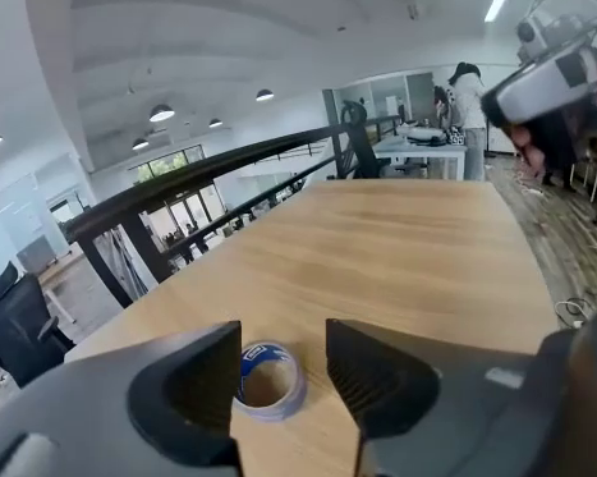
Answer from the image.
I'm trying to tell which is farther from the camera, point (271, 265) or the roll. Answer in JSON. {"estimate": "point (271, 265)"}
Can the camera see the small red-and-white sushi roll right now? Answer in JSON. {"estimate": false}
